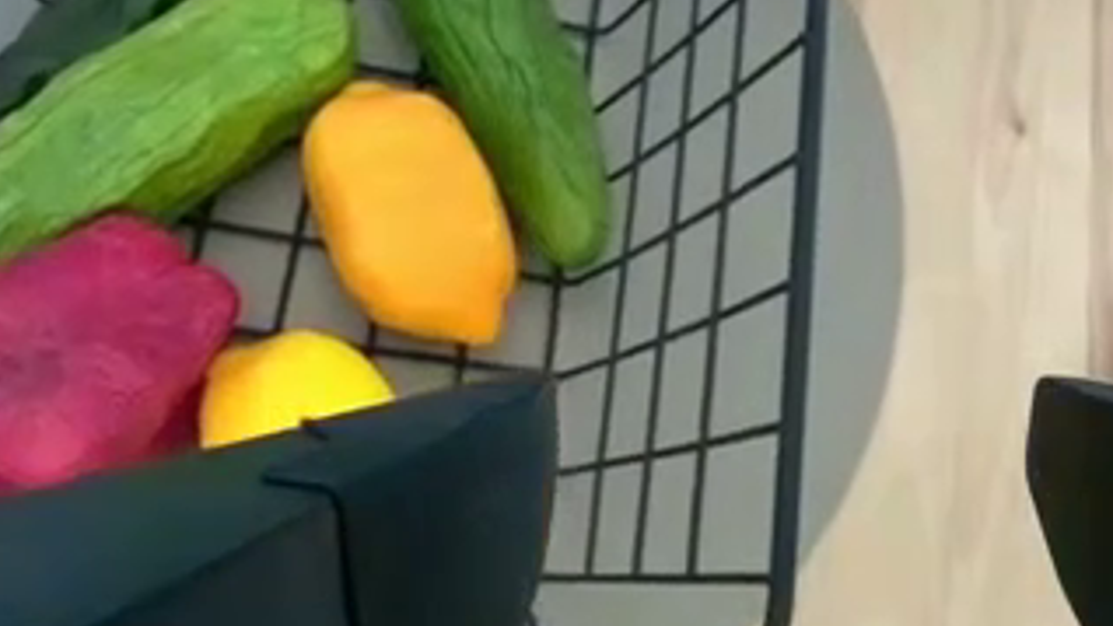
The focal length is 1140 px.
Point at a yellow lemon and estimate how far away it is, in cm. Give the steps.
Position in the image: (288, 379)
Endpoints: (201, 405), (366, 358)
Span in the image = √((366 - 201)² + (405 - 358)²) = 172 px
True span ≈ 3.9 cm
Depth = focal length × true span / span in the image = 1140 × 3.9 / 172 = 25.8 cm
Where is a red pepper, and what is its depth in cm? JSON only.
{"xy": [47, 351], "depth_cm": 24.5}
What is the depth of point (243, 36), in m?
0.294
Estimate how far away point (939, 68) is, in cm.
41.0
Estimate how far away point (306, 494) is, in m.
0.064
